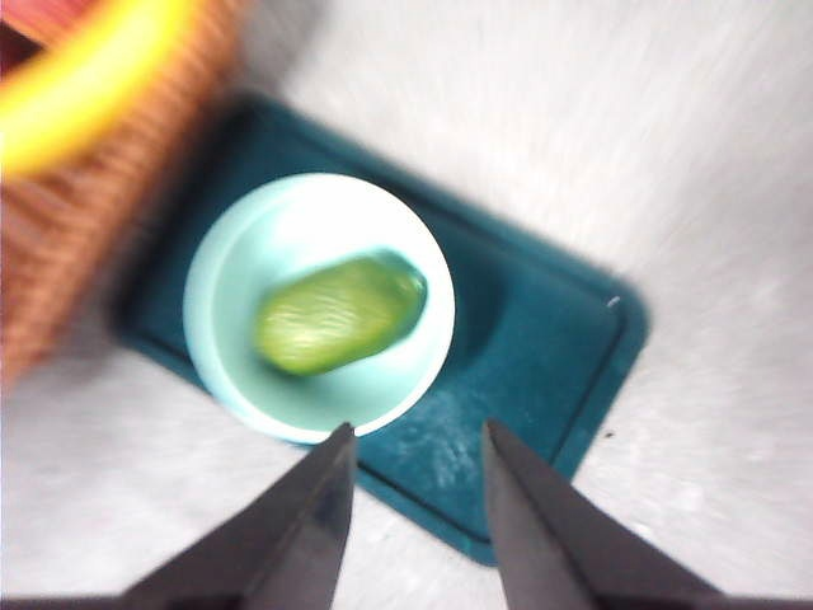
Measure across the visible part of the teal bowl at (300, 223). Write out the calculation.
True size: about 12.3 cm
Edges: (223, 404), (414, 213)
Size in pixels = sqrt((414 - 223)^2 + (404 - 213)^2) = 270 px
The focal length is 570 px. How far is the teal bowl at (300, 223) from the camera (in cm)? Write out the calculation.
Depth = focal length * true size / size in pixels = 570 * 12.3 / 270 = 26.0 cm
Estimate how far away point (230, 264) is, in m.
0.276
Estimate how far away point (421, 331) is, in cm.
28.9
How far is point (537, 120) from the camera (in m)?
0.320
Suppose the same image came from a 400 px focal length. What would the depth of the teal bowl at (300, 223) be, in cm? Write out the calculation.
Depth = focal length * true size / size in pixels = 400 * 12.3 / 270 = 18.2 cm
